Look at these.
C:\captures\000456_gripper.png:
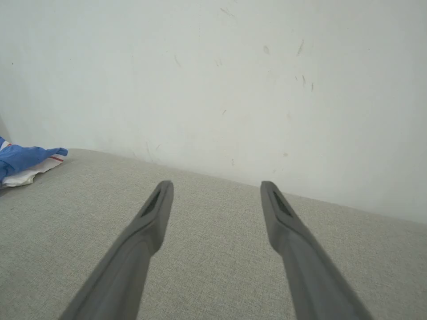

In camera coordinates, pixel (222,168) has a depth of 58.4 cm.
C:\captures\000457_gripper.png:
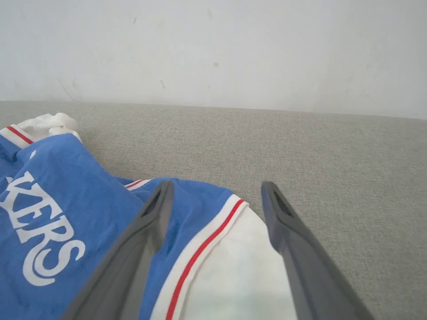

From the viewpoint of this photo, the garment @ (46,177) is 19.4 cm away.
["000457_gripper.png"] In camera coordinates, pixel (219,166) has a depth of 26.7 cm.
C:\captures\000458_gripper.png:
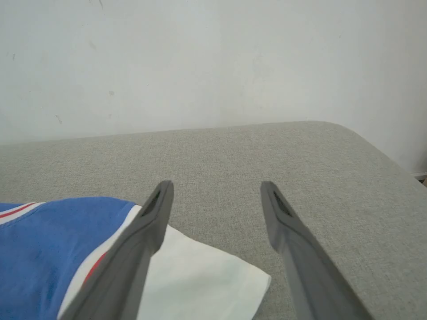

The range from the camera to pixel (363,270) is 16.5 cm.
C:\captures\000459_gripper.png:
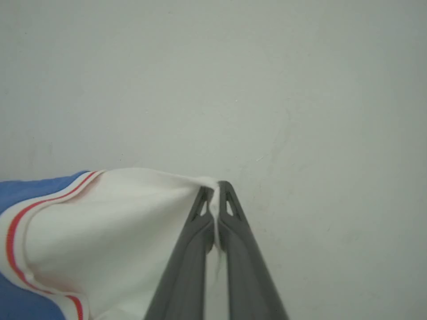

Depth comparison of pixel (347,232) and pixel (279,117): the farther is pixel (279,117).
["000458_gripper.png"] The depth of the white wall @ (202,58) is 43.0 cm.
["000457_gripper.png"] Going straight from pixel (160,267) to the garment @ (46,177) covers 13.1 cm.
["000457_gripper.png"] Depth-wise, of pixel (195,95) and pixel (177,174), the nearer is pixel (177,174).
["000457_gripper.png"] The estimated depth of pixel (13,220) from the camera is 17.9 cm.
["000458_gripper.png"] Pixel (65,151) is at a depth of 34.0 cm.
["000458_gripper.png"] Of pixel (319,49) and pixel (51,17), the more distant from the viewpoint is pixel (319,49).
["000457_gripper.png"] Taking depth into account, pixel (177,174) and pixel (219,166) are 5.1 cm apart.
